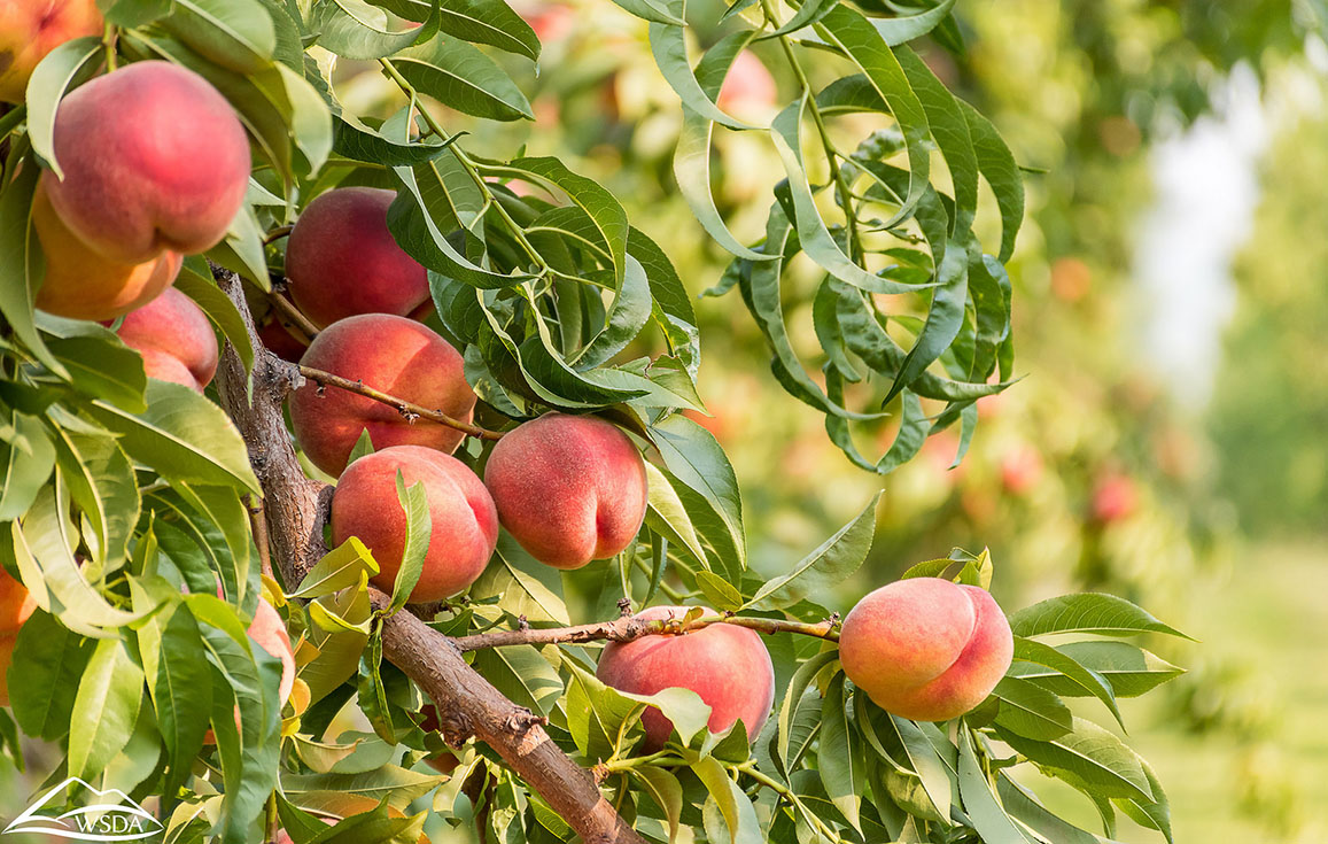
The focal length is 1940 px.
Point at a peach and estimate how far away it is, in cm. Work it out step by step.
Location: (148, 162)
Endpoints: (55, 146), (246, 178)
Apparent span = sqrt((246 - 55)**2 + (178 - 146)**2) = 194 px
True span ~ 6.2 cm
Depth = focal length * true span / apparent span = 1940 * 6.2 / 194 = 62.0 cm
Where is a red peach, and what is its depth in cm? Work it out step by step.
Location: (388, 372)
Endpoints: (290, 416), (463, 362)
Apparent span = sqrt((463 - 290)**2 + (416 - 362)**2) = 181 px
True span ~ 8.1 cm
Depth = focal length * true span / apparent span = 1940 * 8.1 / 181 = 86.8 cm
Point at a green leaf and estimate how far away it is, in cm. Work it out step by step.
Location: (1087, 617)
Endpoints: (1011, 616), (1191, 640)
Apparent span = sqrt((1191 - 1011)**2 + (640 - 616)**2) = 182 px
True span ~ 8.2 cm
Depth = focal length * true span / apparent span = 1940 * 8.2 / 182 = 87.4 cm
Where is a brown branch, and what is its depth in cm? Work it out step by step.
Location: (644, 629)
Endpoints: (453, 640), (836, 621)
Apparent span = sqrt((836 - 453)**2 + (640 - 621)**2) = 383 px
True span ~ 16.6 cm
Depth = focal length * true span / apparent span = 1940 * 16.6 / 383 = 84.1 cm
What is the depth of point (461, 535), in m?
0.806
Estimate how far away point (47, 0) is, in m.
0.670
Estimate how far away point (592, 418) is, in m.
0.831
